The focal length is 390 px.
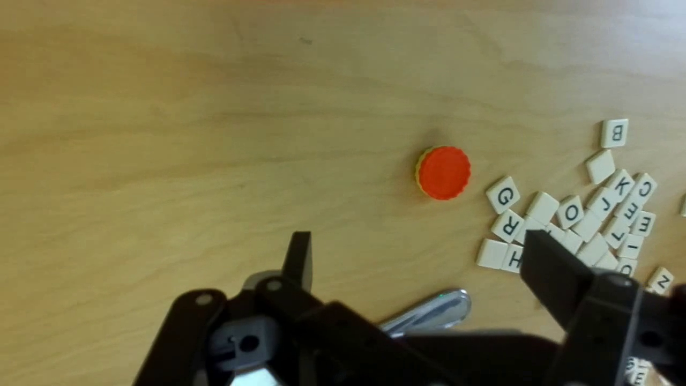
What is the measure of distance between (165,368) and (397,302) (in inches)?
7.31

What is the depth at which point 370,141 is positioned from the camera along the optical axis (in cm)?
22.3

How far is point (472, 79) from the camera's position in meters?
0.23

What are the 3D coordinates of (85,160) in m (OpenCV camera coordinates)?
(-0.121, -0.017, 0.183)

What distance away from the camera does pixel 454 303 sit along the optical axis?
259 millimetres

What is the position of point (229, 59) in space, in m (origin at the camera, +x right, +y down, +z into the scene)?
(-0.057, -0.066, 0.192)

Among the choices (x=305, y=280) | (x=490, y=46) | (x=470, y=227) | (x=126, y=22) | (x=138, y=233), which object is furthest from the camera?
(x=470, y=227)

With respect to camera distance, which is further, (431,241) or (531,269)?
(431,241)

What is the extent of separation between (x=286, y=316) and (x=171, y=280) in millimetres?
132

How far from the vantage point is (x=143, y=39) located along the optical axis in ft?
0.59

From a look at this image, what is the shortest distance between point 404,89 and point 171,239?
149mm

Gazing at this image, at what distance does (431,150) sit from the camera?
0.23 m

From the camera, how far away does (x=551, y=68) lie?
248mm

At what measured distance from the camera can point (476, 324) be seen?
10.90 inches

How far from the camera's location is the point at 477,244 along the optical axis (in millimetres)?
262

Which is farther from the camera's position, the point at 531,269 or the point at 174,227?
the point at 174,227

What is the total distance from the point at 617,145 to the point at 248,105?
0.25 meters
